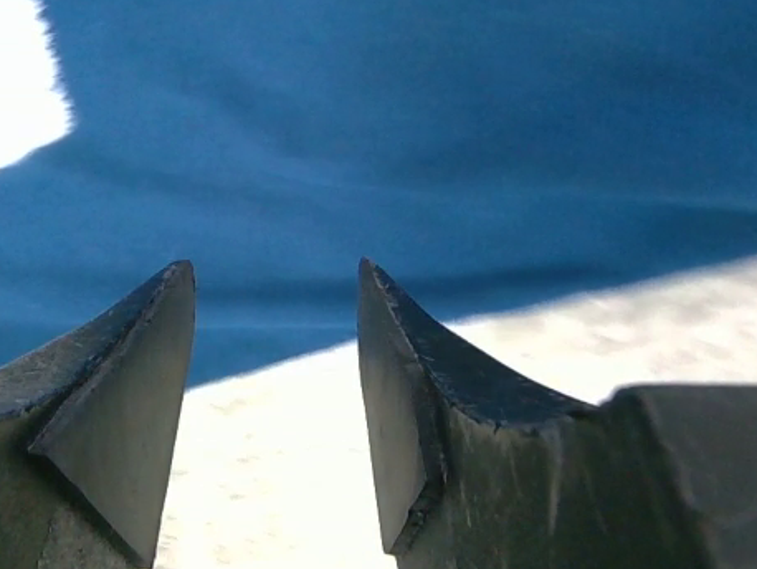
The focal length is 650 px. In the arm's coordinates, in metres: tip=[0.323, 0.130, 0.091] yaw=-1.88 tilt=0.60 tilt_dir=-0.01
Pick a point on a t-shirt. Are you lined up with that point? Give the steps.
T-shirt: at (78, 47)
Spot straight below the gripper: (329, 186)
Offset right in the image ≈ -0.088 m
Offset up in the image ≈ 0.045 m
Image right, in the arm's axes = (cos(yaw), sin(yaw)) = (cos(-1.88), sin(-1.88)) = (-0.304, -0.953)
Image up, in the arm's axes = (-sin(yaw), cos(yaw)) = (0.953, -0.304)
Move = offset right × image right + offset up × image up = -0.088 × (-0.304, -0.953) + 0.045 × (0.953, -0.304) = (0.070, 0.070) m
Target = tip + move = (0.323, 0.130) + (0.070, 0.070) = (0.393, 0.200) m
Distance to move = √(0.070² + 0.070²) = 0.099 m
Lined up (within 0.02 m)? 0.099 ≥ 0.02, so no
